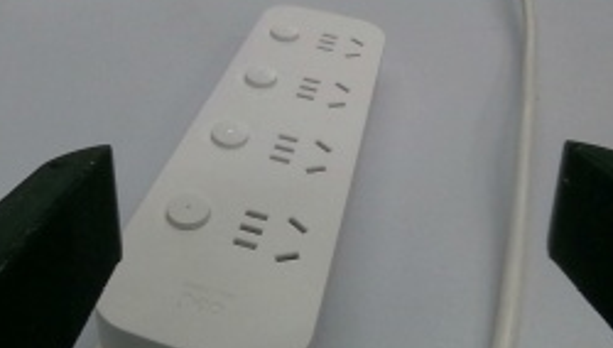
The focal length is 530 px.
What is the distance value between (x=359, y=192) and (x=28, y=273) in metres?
0.18

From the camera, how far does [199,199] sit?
18.0 centimetres

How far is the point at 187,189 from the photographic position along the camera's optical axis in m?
0.19

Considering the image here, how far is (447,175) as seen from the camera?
251 mm

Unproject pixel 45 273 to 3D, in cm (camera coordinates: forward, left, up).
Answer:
(7.4, 3.7, -1.4)

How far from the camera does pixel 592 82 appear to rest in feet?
1.05

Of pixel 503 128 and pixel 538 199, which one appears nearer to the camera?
pixel 538 199

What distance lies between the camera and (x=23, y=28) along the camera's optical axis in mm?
297

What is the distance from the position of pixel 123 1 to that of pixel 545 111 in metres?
0.26

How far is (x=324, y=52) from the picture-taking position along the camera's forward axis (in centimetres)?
25.7

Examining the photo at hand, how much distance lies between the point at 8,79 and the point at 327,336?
0.20m

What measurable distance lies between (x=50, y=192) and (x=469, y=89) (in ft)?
0.87

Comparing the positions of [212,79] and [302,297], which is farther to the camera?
[212,79]

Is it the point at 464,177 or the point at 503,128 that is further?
the point at 503,128

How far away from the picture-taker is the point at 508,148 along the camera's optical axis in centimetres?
27.0

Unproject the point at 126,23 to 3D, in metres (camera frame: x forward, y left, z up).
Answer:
(0.312, 0.109, 0.091)

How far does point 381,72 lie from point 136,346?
209 mm

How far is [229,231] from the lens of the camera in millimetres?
176

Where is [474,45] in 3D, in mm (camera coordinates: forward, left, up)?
(337, -106, 82)

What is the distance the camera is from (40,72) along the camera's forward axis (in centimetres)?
26.9

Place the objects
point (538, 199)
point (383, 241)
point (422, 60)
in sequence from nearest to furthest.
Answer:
point (383, 241), point (538, 199), point (422, 60)

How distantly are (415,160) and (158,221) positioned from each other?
13.1 centimetres

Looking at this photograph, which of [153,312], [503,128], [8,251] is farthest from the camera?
[503,128]
